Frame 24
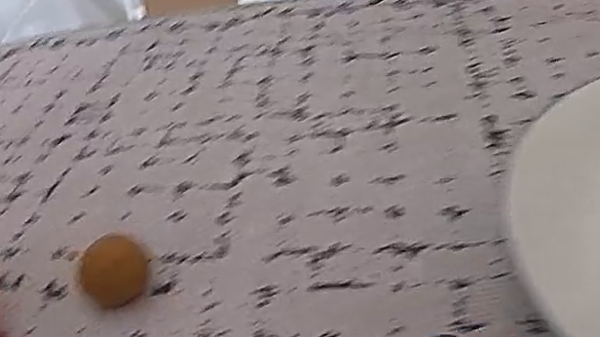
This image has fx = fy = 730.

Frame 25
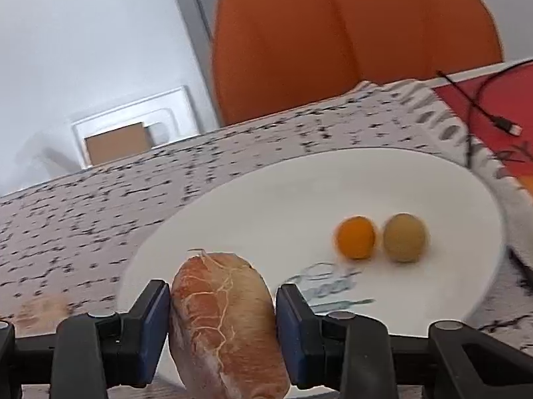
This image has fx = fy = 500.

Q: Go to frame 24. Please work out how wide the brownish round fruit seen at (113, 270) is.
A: approx. 2.7 cm
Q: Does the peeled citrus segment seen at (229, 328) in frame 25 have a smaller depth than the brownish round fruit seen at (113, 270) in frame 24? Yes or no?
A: yes
